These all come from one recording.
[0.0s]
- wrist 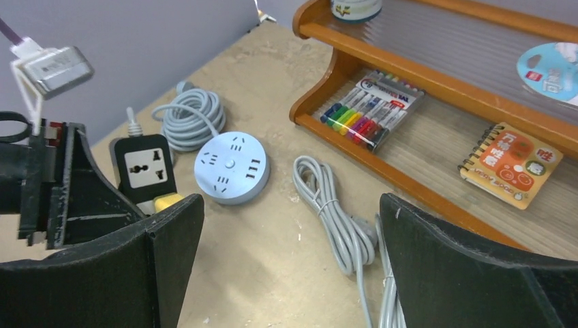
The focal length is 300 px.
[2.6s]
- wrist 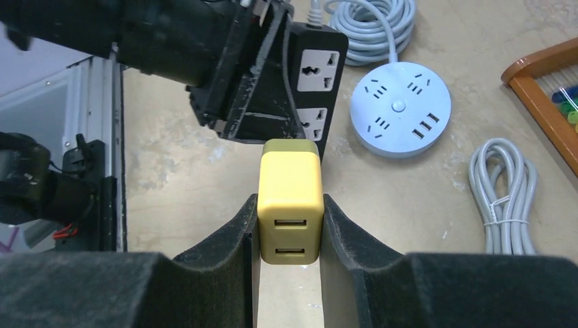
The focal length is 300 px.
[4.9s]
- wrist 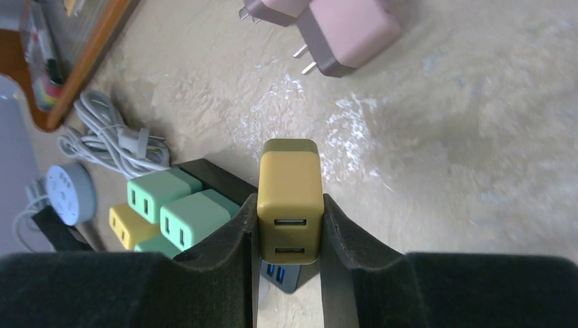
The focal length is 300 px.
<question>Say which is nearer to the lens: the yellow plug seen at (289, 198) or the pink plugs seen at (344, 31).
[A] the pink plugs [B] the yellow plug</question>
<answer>B</answer>
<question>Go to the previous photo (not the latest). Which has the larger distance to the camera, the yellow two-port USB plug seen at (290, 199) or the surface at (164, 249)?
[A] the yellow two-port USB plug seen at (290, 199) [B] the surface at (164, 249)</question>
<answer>B</answer>
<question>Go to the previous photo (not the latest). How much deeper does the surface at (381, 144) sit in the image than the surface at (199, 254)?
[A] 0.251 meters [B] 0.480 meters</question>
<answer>A</answer>
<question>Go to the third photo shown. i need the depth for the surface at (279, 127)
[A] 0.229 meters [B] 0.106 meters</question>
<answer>A</answer>
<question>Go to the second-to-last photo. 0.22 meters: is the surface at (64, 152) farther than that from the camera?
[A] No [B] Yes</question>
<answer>B</answer>
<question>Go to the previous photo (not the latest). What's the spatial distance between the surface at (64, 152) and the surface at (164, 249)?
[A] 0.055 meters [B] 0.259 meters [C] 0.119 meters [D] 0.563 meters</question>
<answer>B</answer>
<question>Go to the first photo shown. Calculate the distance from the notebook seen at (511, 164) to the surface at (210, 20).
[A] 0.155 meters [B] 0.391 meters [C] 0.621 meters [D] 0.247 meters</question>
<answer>C</answer>
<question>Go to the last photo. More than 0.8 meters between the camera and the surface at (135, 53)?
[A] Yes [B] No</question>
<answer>B</answer>
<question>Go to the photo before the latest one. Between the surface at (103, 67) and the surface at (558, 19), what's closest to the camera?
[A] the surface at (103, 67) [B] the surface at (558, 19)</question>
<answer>B</answer>
